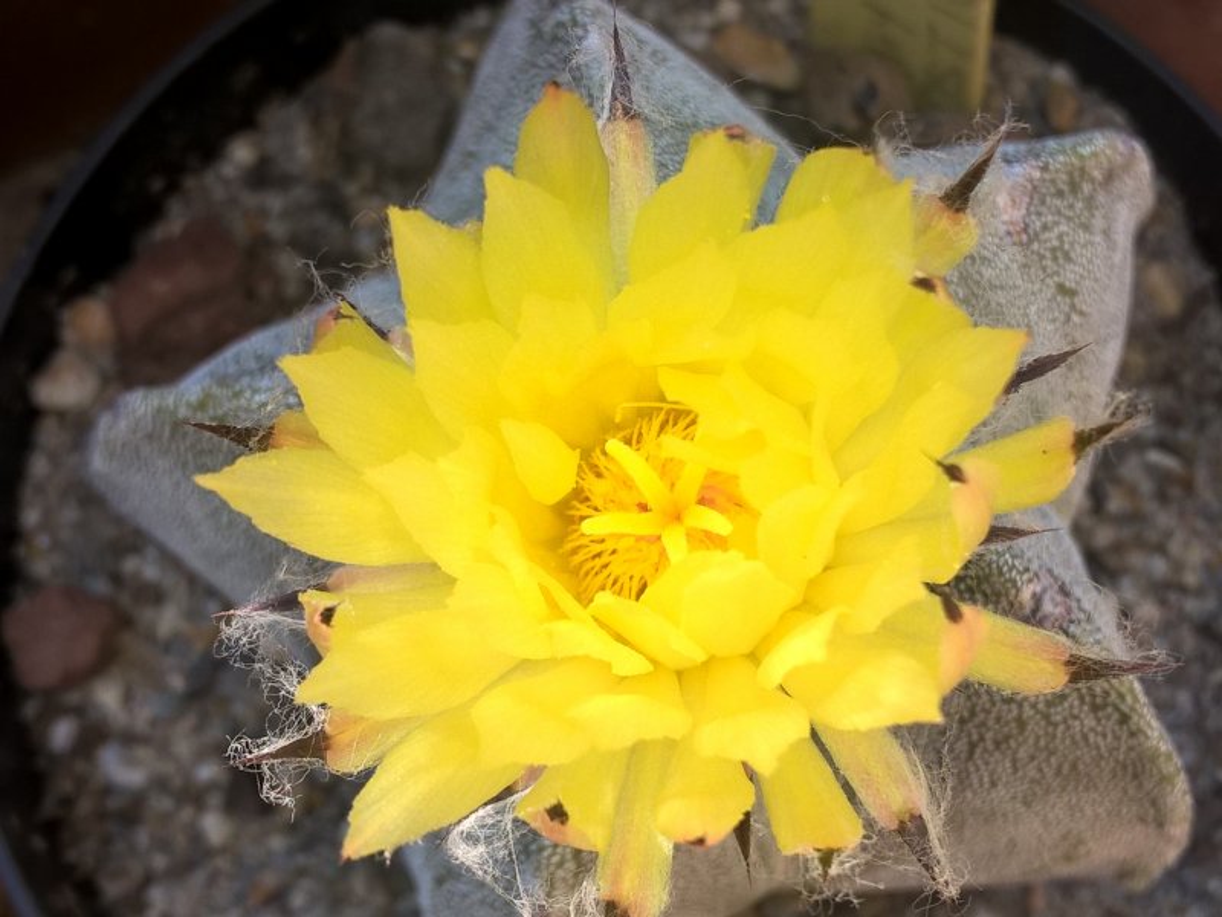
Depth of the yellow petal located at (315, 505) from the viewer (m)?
Around 0.139 m.
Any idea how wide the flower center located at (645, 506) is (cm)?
Around 1.5 cm.
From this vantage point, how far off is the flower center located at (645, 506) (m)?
Around 0.146 m.
